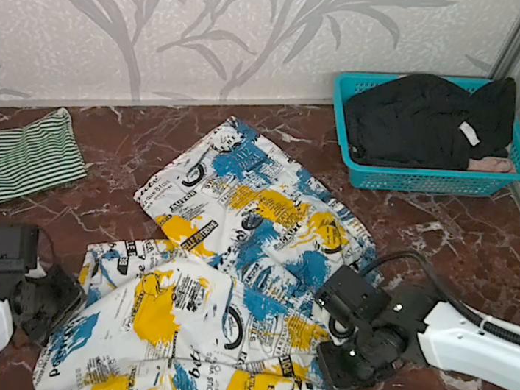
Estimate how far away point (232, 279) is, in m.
0.952
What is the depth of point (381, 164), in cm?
99.8
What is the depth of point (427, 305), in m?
0.602
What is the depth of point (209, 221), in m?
1.023
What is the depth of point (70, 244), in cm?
101.3
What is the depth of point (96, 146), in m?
1.163
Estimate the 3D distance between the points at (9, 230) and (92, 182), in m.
0.409
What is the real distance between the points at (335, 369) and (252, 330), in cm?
18.0
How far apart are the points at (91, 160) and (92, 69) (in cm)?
21.7
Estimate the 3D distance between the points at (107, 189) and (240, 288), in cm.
34.0
